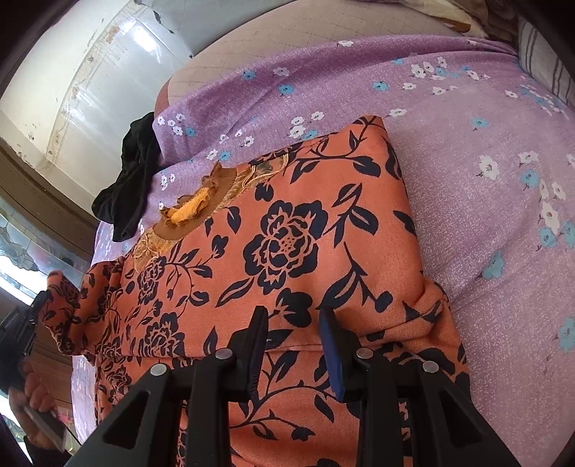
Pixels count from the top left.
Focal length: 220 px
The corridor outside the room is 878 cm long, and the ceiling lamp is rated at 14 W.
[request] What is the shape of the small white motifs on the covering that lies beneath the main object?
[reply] Flower-shaped, with several petals
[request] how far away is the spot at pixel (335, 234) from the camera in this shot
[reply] I'd say 13.7 centimeters.
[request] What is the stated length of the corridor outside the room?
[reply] The stated length of the corridor is 878 cm.
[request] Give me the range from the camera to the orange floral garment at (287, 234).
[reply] It's about 16.3 centimeters away.
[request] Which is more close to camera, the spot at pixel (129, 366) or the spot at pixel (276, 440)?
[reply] That's the spot at pixel (276, 440).
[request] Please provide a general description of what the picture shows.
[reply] An orange garment with a black floral print lies folded on a purple patterned covering, with two black gripper jaws in the foreground.
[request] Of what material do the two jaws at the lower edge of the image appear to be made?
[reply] Apparently black plastic
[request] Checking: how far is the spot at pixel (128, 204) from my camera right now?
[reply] Depth: 40.5 centimeters.
